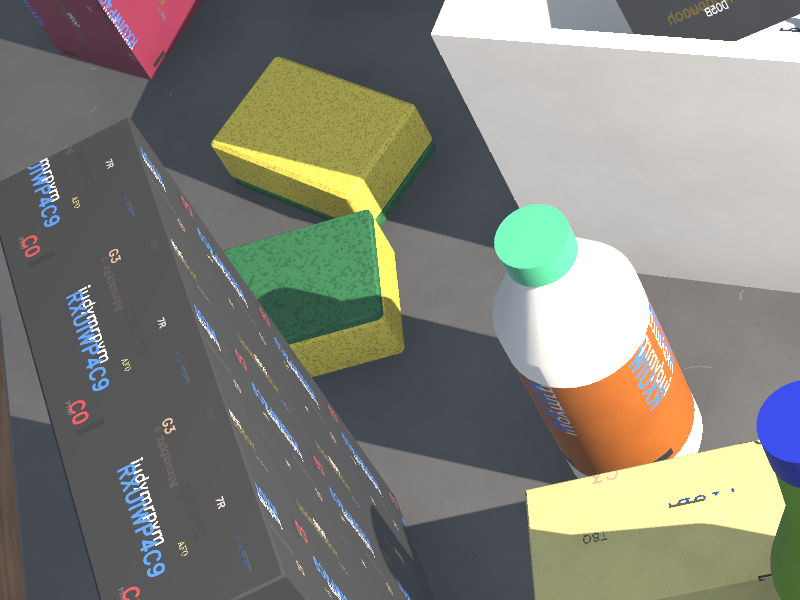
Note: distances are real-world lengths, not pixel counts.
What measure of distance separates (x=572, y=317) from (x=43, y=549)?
31.8cm

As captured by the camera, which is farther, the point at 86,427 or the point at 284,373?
the point at 284,373

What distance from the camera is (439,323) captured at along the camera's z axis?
1099mm

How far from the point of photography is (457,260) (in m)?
1.12

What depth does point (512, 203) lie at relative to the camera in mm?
1124

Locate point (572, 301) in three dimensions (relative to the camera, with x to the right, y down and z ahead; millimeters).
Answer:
(67, 1, 917)

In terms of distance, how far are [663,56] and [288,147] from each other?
272 mm

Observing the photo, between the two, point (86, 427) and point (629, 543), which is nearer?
point (86, 427)

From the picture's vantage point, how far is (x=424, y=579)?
1016 mm

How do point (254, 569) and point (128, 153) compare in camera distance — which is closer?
point (254, 569)

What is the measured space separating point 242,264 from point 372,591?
0.29m

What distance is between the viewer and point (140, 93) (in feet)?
4.09

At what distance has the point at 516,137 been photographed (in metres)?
1.01

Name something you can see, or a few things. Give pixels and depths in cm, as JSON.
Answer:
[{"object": "sponge", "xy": [323, 143], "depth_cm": 113.7}]

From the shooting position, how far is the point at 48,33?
126.8 centimetres

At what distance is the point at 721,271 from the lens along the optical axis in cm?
104.9

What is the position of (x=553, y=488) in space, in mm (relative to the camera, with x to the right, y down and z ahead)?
(61, 75, 940)

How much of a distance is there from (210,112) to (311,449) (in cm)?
38.4
